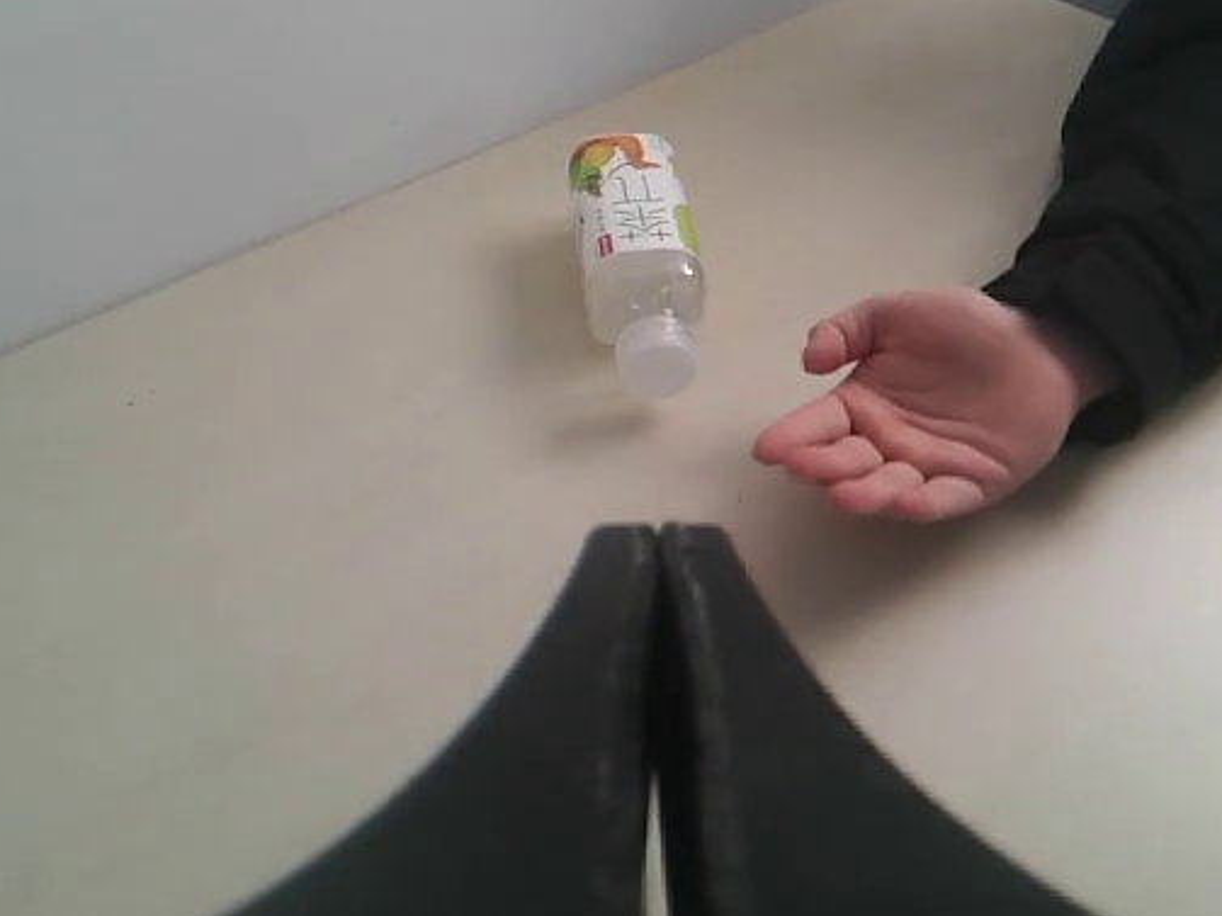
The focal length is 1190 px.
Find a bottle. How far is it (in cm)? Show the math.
Pixel: (642, 251)
Endpoints: (582, 273), (698, 258)
Size in the image = √((698 − 582)² + (273 − 258)²) = 117 px
Real size ≈ 5.8 cm
Distance = focal length × real size / size in the image = 1190 × 5.8 / 117 = 59.0 cm
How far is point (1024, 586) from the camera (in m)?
0.509
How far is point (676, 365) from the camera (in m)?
0.574
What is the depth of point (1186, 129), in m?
0.594
